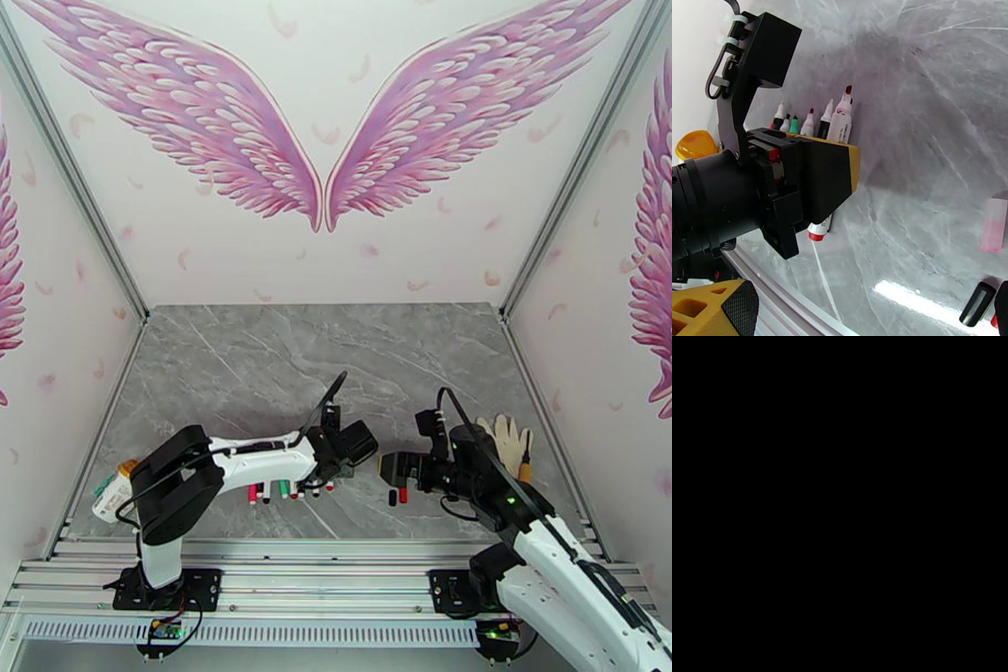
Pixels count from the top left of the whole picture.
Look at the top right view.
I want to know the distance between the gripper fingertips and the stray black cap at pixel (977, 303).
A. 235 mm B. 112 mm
B
